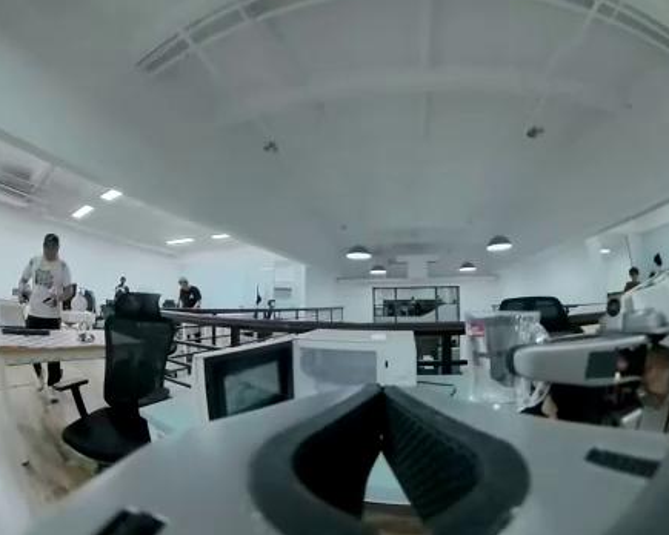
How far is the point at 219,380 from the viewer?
57.9 cm

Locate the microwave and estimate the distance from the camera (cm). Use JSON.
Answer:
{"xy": [342, 362], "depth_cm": 77.4}

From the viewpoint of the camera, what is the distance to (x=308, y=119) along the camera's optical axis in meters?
2.92

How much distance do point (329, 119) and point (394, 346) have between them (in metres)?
3.17

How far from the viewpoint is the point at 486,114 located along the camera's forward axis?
227.5cm

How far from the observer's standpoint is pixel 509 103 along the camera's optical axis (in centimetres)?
200.3

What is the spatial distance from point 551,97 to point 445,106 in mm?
1383

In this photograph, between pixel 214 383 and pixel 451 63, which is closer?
pixel 214 383

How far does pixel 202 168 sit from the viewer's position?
2905mm

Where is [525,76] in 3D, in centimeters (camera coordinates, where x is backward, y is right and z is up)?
(-158.7, 199.0, 221.9)

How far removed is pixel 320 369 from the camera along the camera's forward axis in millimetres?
803

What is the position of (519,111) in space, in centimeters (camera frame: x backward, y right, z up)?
(-204.8, 225.9, 208.3)

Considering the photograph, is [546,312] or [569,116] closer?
[546,312]

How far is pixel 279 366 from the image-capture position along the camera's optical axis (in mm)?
756

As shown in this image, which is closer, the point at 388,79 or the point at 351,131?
the point at 388,79

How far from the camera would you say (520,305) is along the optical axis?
89.1 cm

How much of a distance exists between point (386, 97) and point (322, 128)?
3.344ft

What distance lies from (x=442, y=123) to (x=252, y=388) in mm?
3497
